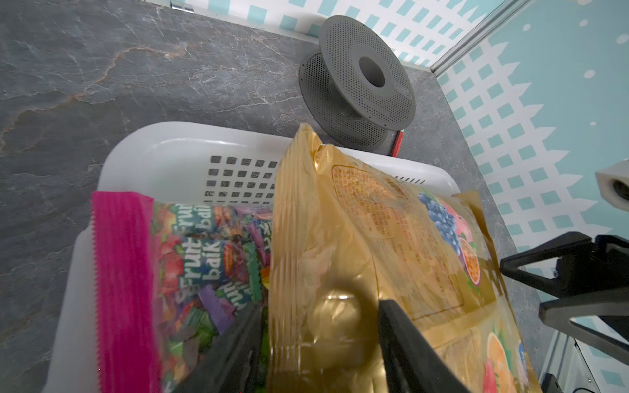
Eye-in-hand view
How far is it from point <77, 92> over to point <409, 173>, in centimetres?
33.5 cm
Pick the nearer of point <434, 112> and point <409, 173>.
point <409, 173>
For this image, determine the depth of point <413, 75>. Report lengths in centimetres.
58.7 cm
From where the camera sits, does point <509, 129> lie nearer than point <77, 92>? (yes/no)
no
